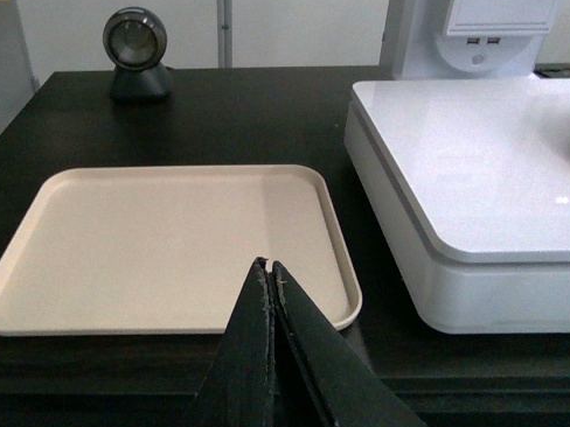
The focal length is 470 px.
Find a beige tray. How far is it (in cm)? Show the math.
Pixel: (138, 249)
Edges: (5, 252), (345, 247)
Size in pixels = √((345 - 5)² + (252 - 247)²) = 340 px
Actual size ≈ 30.1 cm
Depth = focal length × actual size / size in pixels = 470 × 30.1 / 340 = 41.6 cm
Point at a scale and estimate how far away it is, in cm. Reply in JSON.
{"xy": [458, 62], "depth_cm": 58.0}
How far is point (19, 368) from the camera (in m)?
0.34
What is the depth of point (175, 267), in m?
0.41
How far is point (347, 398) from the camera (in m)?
0.06
